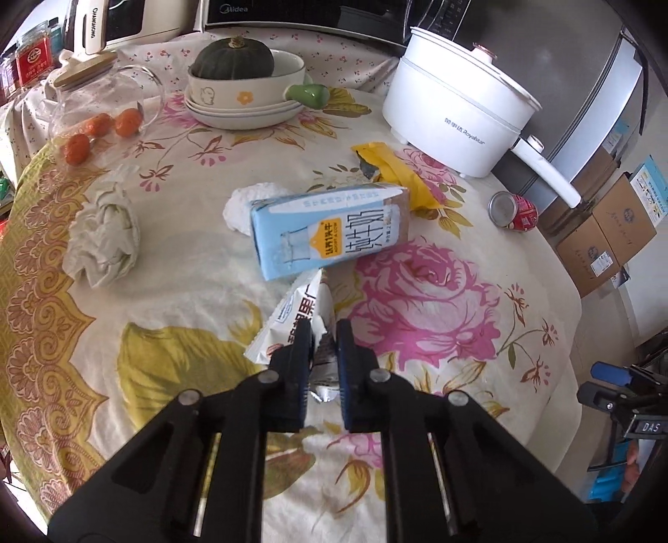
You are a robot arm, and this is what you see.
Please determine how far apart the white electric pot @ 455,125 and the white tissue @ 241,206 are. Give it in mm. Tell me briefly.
282 mm
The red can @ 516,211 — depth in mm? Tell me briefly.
Somewhere near 263 mm.
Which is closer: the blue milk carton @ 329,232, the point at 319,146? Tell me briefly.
the blue milk carton @ 329,232
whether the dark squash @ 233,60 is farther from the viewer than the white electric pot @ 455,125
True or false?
False
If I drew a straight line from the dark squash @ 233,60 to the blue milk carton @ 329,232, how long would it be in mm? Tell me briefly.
About 226 mm.
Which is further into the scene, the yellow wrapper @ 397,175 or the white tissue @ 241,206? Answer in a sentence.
The farther one is the yellow wrapper.
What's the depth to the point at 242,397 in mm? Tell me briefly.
65 mm or so.
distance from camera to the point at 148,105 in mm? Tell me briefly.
Approximately 269 mm.
